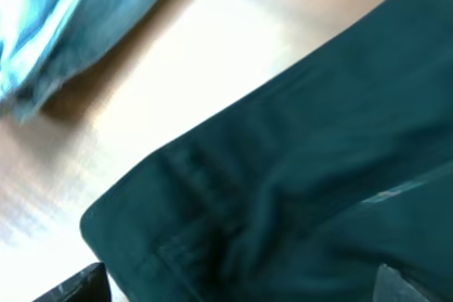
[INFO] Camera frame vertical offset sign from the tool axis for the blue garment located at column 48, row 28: Up
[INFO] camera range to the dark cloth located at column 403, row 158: 20 cm
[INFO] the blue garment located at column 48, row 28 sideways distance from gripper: Left 14 cm
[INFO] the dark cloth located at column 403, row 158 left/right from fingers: Right 9 cm
